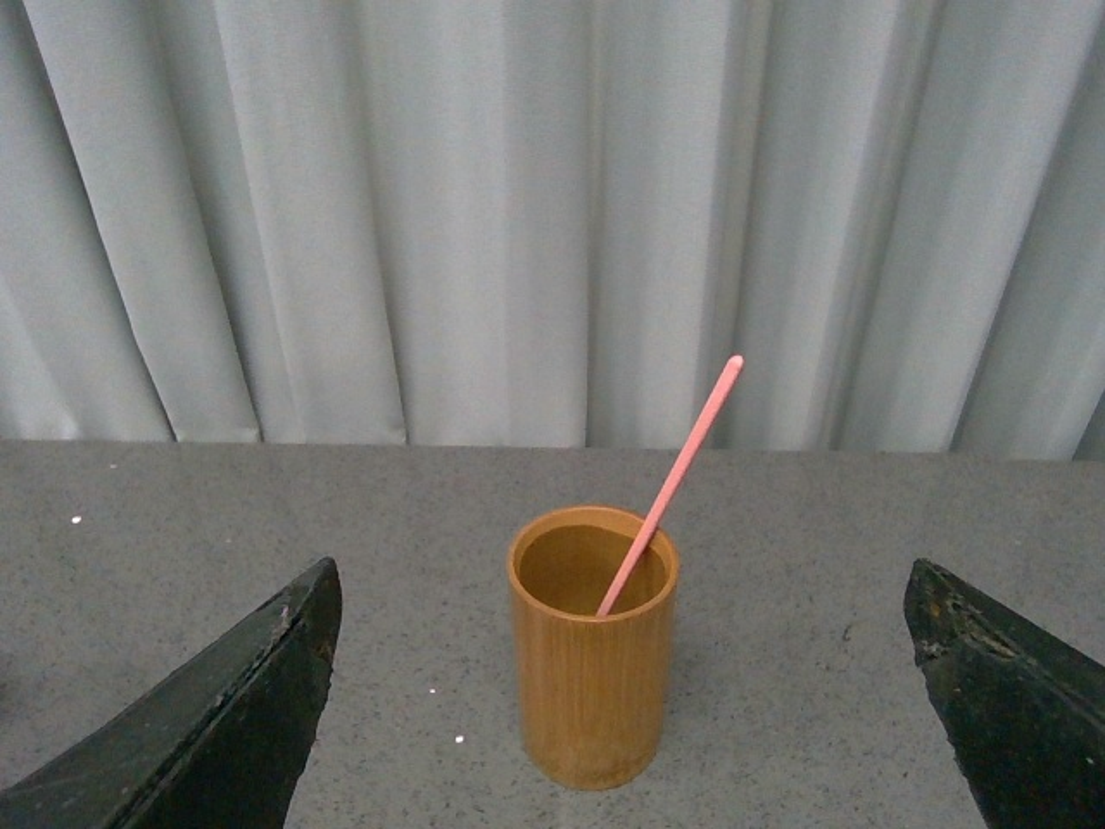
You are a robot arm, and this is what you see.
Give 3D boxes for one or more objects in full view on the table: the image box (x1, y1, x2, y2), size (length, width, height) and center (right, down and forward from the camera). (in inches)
1. brown cup: [508, 506, 679, 789], [3.1, 3.1, 5.0], [0.8, 5.0, 14.2] in

